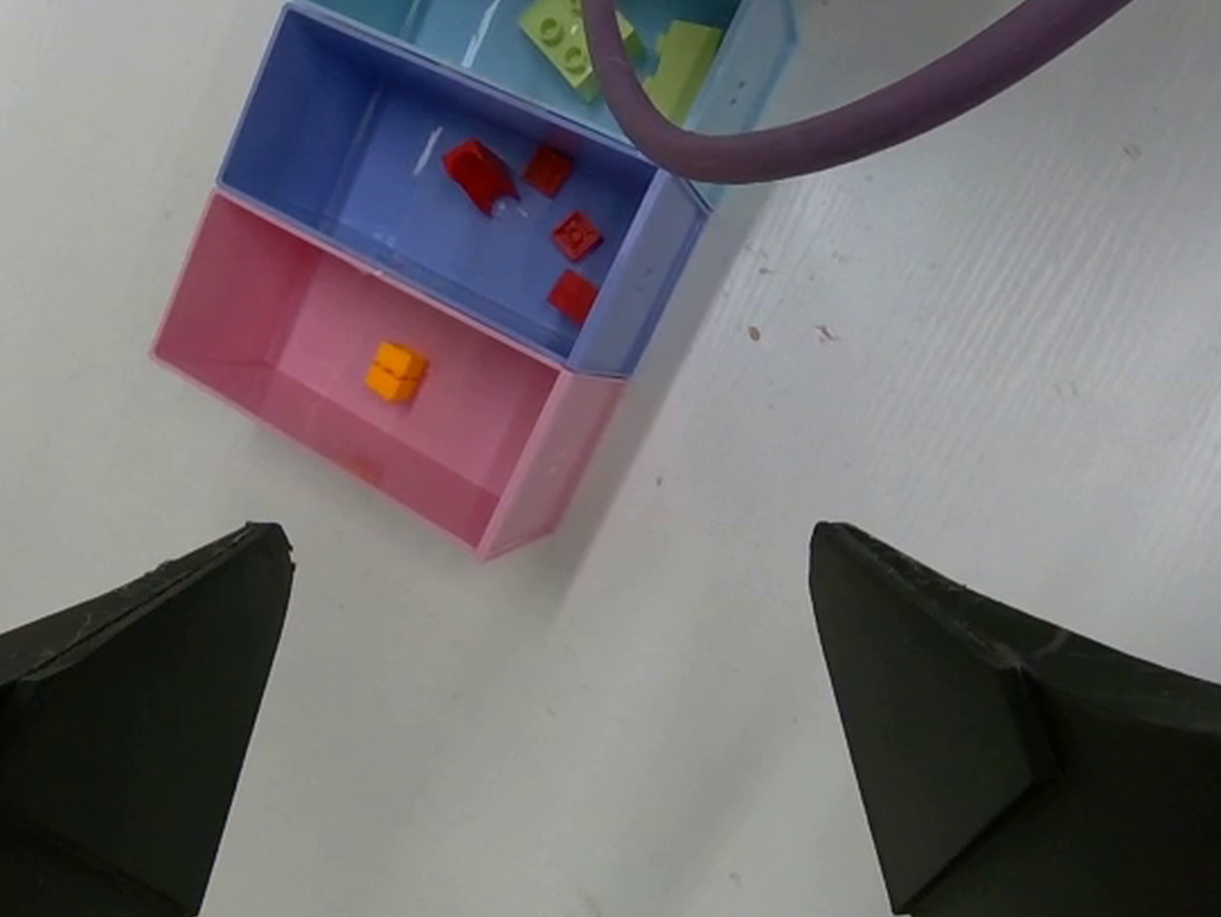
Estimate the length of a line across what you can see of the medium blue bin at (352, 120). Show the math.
True size ≈ 17.7 cm
Edge pixels: (258, 83), (670, 293)
Size in pixels = √((670 − 258)² + (293 − 83)²) = 462 px
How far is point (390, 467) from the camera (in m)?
0.353
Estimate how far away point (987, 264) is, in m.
0.320
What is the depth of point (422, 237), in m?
0.386
